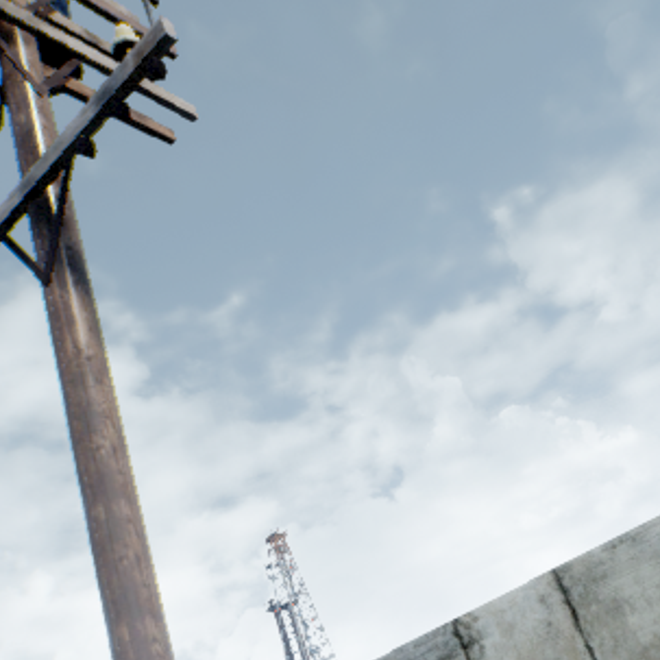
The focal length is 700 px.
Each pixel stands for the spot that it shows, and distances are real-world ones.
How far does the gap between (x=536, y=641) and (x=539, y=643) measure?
28 mm

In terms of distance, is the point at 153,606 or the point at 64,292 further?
the point at 64,292

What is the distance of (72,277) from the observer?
12.2 ft

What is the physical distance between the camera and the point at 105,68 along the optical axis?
4985 mm

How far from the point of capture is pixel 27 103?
4329 millimetres

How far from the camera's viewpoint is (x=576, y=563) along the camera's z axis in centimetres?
589

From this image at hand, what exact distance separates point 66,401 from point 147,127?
268cm

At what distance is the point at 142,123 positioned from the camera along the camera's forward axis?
5.41 metres

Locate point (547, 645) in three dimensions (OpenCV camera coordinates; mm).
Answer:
(1987, 2901, 5905)

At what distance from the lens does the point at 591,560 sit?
5.80 metres

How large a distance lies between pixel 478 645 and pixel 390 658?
108 centimetres

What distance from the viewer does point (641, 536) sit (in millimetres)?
5542

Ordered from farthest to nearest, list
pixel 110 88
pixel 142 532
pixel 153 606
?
pixel 110 88 > pixel 142 532 > pixel 153 606

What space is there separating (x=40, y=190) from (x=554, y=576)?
16.4ft

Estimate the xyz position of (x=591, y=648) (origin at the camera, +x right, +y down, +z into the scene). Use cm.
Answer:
(230, 282, 563)

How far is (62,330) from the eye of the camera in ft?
11.7

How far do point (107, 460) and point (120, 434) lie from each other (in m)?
0.16

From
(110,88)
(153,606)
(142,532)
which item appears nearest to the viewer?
(153,606)

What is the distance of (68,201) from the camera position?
404 cm

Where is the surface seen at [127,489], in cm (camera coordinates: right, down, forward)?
(-83, 70, 318)

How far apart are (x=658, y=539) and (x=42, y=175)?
5129mm

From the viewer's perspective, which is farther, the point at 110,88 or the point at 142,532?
the point at 110,88
